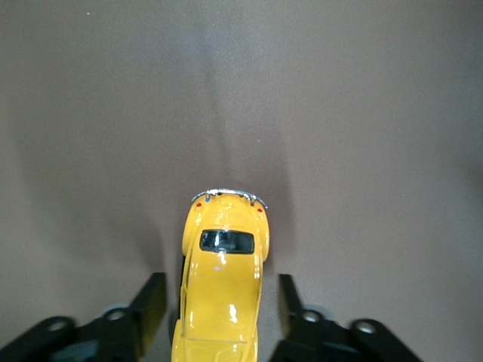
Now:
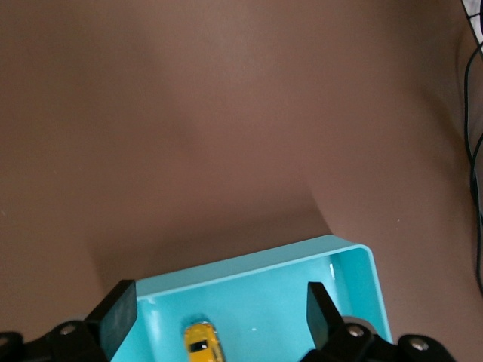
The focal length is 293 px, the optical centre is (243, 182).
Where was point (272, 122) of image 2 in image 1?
[128, 172]
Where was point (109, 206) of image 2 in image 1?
out of view
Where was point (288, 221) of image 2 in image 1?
out of view
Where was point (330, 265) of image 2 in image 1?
out of view
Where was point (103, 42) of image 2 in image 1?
out of view
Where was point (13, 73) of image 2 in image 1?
out of view
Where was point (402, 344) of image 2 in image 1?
on the gripper
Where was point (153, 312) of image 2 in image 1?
out of view
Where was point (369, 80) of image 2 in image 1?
[383, 131]
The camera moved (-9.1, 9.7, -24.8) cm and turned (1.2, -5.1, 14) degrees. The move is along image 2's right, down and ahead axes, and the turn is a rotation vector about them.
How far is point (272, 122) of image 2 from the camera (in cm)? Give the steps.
Same point in image 1: (128, 172)
Lens distortion: small
With the camera's turn undone = (128, 172) rotated by (-1.2, 5.1, -14) degrees = (159, 202)
Disparity in x = 159 − 272 = -113 px
Pixels from centre = 159 − 243 = -84 px
Depth = (focal length × move right − pixels from centre × move ahead) / disparity = (293 × (-9.1) − (-84) × (-24.8)) / (-113) = (-2666.3 − 2083.2) / (-113) = -4749.5 / (-113) = 42.0 cm
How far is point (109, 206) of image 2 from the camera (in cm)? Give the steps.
Same point in image 1: out of view, so can't triangulate
Estimated depth ≈ 42.3 cm
